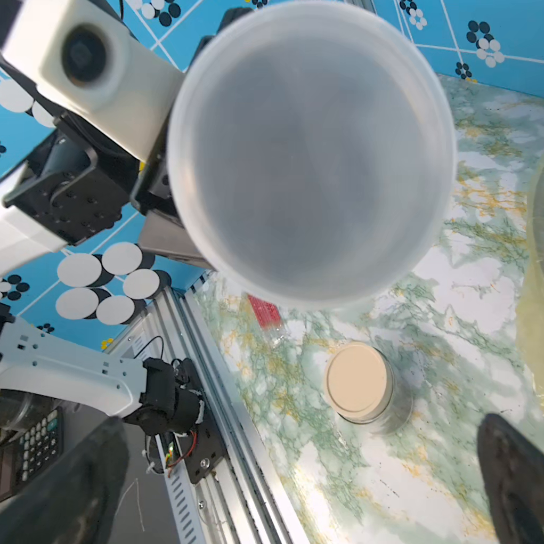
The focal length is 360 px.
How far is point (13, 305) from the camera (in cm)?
69.1
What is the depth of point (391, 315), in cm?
54.0
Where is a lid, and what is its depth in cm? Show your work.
Pixel: (358, 380)
Opposite edges: (332, 406), (385, 360)
Span in the image = √((385 − 332)² + (406 − 360)²) = 70 px
Physical span ≈ 7.7 cm
Depth = focal length × physical span / span in the image = 360 × 7.7 / 70 = 39.6 cm
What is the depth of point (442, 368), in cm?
47.0
